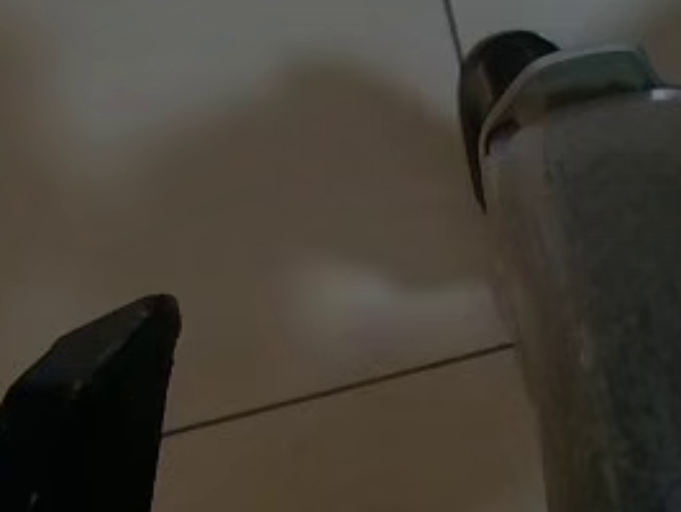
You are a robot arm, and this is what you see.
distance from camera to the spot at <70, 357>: 0.095 m.
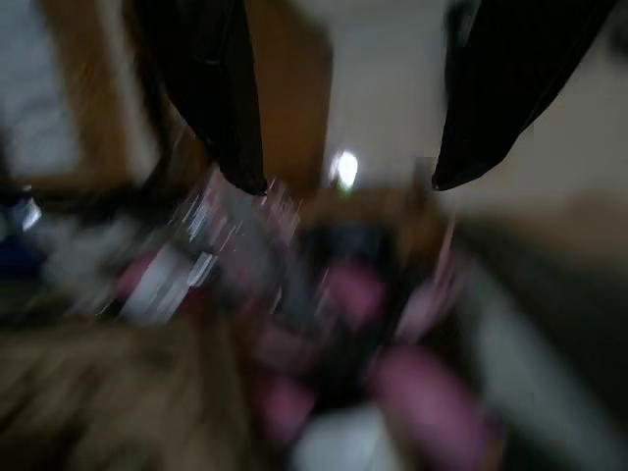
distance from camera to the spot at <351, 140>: 0.829 m.
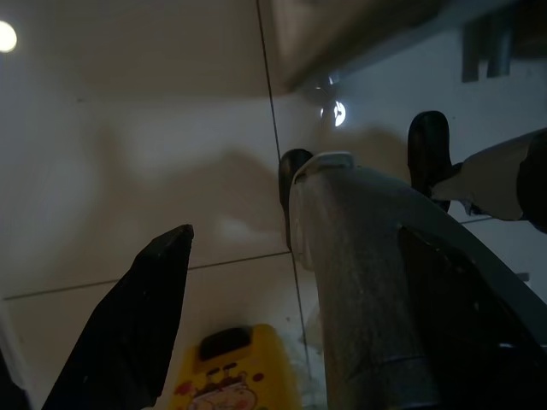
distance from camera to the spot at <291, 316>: 0.659 m.
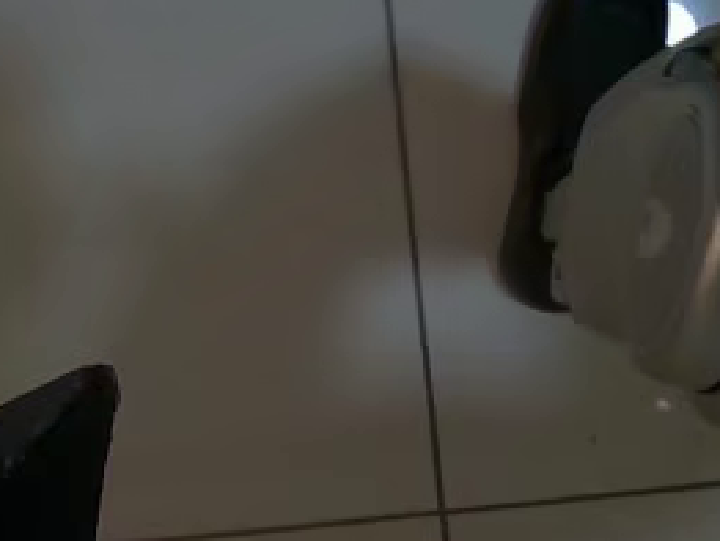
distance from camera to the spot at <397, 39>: 0.583 m.
